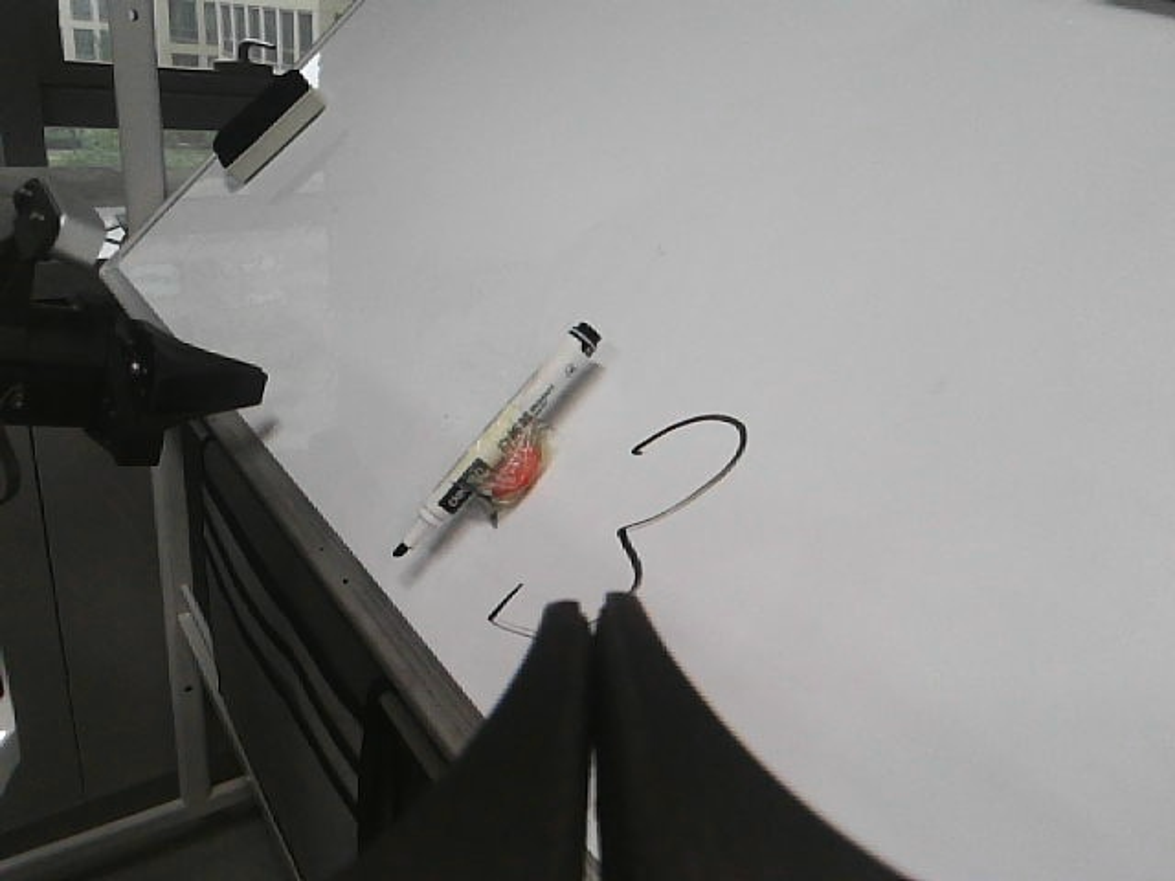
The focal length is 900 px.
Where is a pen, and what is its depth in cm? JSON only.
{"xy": [500, 446], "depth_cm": 40.5}
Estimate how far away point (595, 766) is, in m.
0.09
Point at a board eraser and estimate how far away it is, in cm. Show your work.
Position in the image: (268, 120)
Edges: (223, 167), (309, 84)
Size in pixels = sqrt((309 - 223)^2 + (167 - 84)^2) = 120 px
Actual size ≈ 10.6 cm
Distance from the camera = focal length * actual size / size in pixels = 900 * 10.6 / 120 = 79.5 cm
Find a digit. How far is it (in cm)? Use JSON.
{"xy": [742, 437], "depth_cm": 36.1}
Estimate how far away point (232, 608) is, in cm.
76.8
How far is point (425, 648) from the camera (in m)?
0.39
